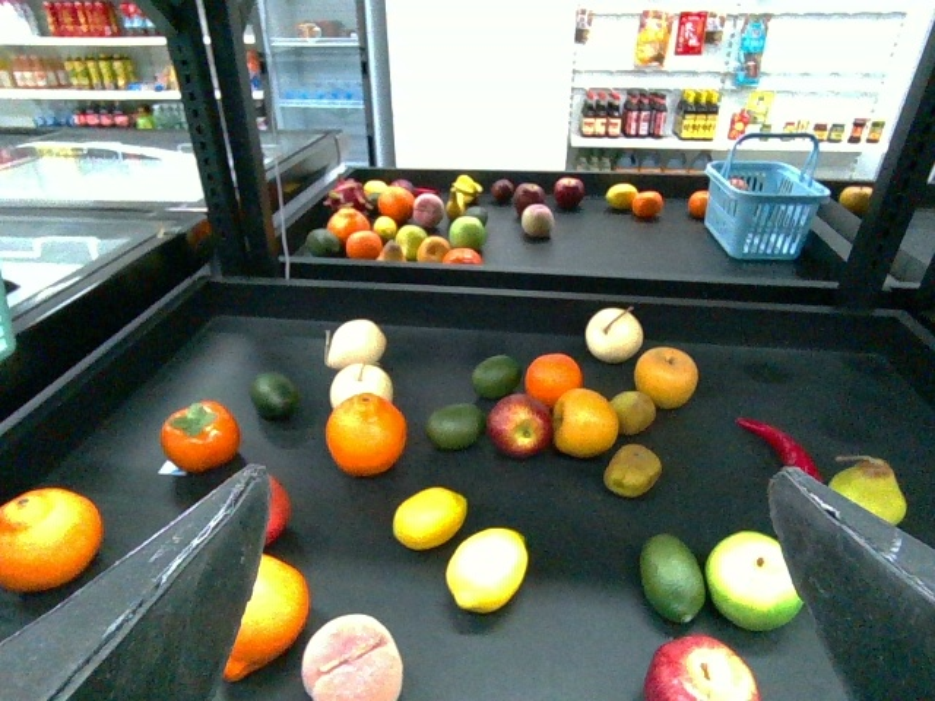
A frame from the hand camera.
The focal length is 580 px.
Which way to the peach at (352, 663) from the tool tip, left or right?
Left.

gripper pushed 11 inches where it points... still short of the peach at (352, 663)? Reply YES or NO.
NO.

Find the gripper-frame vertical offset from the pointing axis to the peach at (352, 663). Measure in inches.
Down by 13.9 inches.

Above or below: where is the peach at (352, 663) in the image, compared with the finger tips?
Below.

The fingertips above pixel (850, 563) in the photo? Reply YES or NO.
YES.

